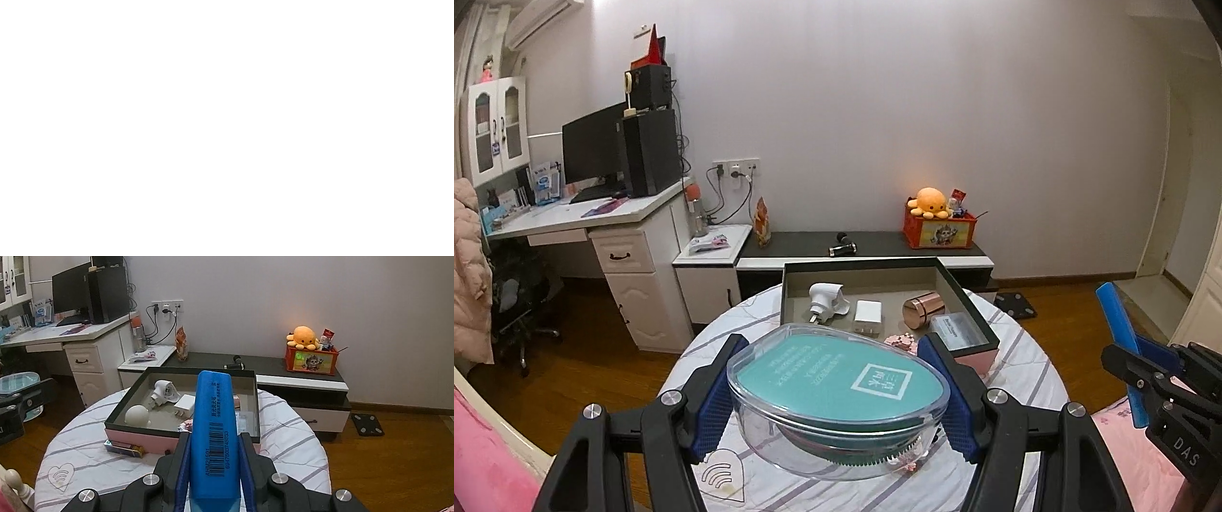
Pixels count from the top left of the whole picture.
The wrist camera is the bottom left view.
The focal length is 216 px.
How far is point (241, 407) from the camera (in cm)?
48.1
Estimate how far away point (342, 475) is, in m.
1.027
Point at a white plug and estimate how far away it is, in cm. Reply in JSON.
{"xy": [165, 392], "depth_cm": 48.8}
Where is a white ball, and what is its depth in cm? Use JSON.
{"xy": [137, 415], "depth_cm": 36.9}
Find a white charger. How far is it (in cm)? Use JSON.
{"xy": [188, 407], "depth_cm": 44.8}
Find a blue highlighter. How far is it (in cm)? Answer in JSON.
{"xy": [216, 443], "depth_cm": 10.4}
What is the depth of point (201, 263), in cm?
126.6
